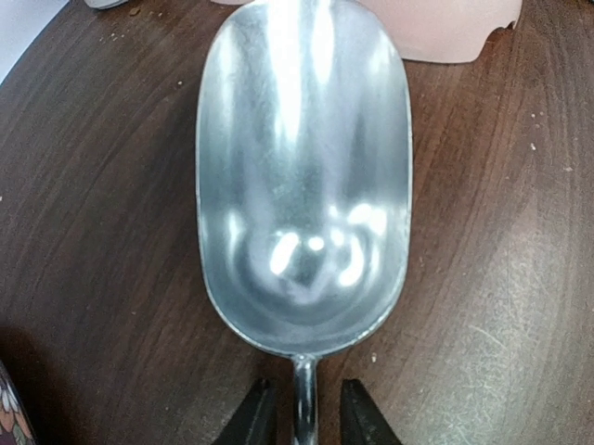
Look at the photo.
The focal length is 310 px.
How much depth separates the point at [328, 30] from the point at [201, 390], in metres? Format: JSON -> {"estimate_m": 0.038}
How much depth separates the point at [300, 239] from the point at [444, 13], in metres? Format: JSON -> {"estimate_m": 0.029}
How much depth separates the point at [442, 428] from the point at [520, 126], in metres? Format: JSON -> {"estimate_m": 0.030}
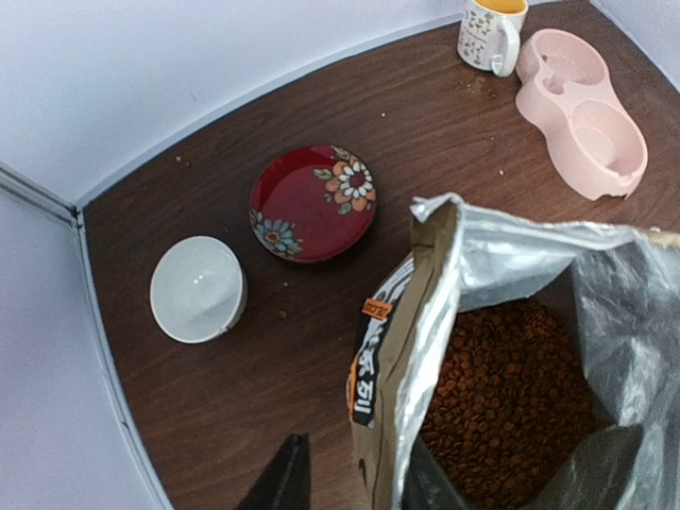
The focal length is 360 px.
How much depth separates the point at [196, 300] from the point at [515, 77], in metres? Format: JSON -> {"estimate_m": 0.068}
